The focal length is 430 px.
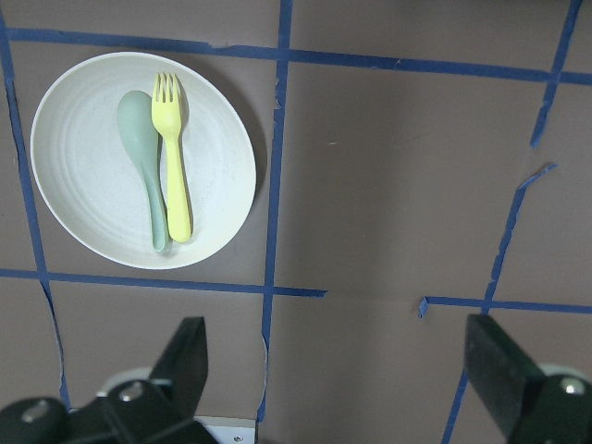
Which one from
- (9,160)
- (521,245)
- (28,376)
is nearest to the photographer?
(9,160)

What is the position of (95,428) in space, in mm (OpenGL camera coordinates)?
(-45, -45, -93)

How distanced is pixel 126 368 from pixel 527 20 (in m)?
0.54

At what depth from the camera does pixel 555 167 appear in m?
0.41

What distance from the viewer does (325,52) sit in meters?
0.37

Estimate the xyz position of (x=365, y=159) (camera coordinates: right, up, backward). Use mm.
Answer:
(59, 58, -410)

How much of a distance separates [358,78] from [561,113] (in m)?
0.19

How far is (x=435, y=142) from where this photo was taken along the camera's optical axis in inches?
15.89

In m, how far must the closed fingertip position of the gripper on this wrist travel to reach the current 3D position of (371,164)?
0.27

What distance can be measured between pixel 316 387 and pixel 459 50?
0.40 m

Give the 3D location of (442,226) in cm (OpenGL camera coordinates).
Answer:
(14.0, -0.6, -43.7)

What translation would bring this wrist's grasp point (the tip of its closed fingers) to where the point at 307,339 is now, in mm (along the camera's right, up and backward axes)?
(-7, -96, -333)

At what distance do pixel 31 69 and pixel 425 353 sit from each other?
19.33 inches

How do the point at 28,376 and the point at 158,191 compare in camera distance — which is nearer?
the point at 158,191

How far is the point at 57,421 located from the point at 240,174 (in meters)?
0.32

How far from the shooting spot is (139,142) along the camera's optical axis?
15.09 inches

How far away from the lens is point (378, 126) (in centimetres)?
39.7

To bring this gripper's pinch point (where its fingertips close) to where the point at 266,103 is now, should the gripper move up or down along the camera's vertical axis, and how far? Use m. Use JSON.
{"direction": "up", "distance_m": 0.145}

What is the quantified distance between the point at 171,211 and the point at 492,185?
0.31 m

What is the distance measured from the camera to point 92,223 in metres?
0.42

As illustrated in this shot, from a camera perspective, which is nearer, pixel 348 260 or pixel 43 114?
pixel 43 114

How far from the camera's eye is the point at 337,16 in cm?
36.1

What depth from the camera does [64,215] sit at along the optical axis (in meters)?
0.40

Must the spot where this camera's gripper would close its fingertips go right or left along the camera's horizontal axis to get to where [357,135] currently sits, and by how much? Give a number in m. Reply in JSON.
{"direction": "right", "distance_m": 0.038}

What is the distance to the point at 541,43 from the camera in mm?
370

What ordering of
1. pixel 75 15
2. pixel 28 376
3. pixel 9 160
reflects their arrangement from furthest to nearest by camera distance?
pixel 28 376
pixel 9 160
pixel 75 15

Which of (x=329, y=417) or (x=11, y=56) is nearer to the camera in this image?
(x=11, y=56)
